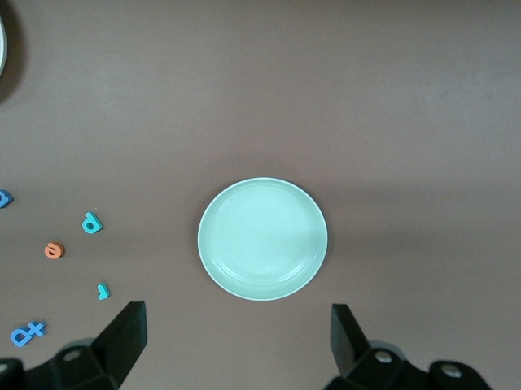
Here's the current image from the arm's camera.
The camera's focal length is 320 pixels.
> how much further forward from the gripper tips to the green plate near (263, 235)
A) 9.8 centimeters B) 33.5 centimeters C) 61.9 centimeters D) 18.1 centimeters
B) 33.5 centimeters
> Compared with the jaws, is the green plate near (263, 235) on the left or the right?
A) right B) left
A) right
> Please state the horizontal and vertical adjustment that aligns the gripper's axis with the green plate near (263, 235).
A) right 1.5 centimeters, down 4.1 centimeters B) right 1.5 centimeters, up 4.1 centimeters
A) right 1.5 centimeters, down 4.1 centimeters
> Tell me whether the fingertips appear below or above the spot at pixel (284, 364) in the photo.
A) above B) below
A) above
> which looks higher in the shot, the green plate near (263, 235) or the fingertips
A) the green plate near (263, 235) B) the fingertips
A) the green plate near (263, 235)
